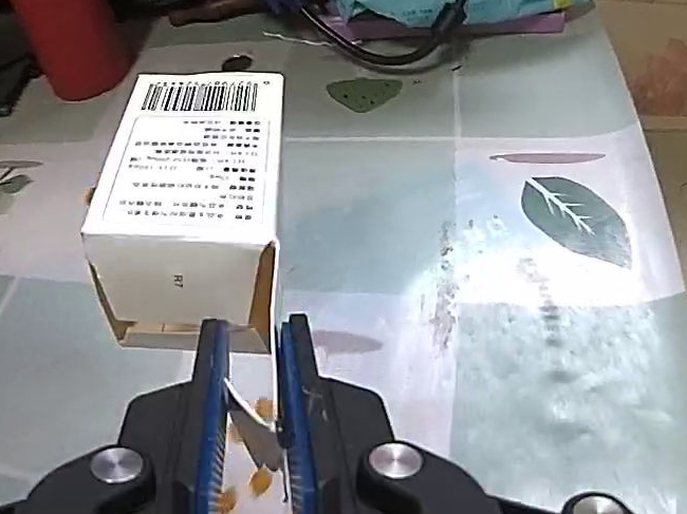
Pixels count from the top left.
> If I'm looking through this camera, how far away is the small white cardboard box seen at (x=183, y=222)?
roughly 12.3 centimeters
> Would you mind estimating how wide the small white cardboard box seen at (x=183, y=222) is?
roughly 3.7 centimeters
